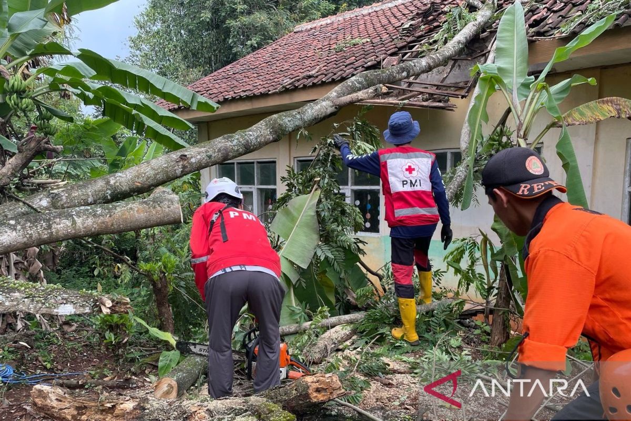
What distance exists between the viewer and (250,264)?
11.8ft

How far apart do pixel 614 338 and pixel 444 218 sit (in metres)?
3.27

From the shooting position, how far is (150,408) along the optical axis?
2615 millimetres

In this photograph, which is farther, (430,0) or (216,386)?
(430,0)

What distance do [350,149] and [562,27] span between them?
2.90 metres

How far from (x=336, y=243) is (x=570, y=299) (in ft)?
12.9

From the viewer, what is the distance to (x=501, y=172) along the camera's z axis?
1.69 m

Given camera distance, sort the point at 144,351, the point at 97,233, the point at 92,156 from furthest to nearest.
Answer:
the point at 92,156 → the point at 144,351 → the point at 97,233

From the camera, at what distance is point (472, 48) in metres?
6.72

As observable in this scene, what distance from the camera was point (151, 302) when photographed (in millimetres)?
5227

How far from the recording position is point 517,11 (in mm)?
4414

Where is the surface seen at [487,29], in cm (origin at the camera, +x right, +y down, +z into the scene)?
(250, -263, 664)

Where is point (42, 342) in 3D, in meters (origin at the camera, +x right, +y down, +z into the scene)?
(-3.08, 1.49, 5.15)

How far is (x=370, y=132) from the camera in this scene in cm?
574

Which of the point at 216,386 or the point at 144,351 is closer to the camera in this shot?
the point at 216,386

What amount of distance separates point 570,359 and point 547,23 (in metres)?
4.91

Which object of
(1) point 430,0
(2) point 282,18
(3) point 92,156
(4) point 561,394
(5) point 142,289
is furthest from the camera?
(2) point 282,18

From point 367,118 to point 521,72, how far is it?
448 cm

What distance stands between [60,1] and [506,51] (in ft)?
13.4

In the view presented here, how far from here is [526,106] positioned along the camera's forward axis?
3.88 metres

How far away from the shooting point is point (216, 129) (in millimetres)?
11375

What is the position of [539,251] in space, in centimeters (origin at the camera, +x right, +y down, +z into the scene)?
(75, 14, 153)

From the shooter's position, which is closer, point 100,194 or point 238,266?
point 100,194
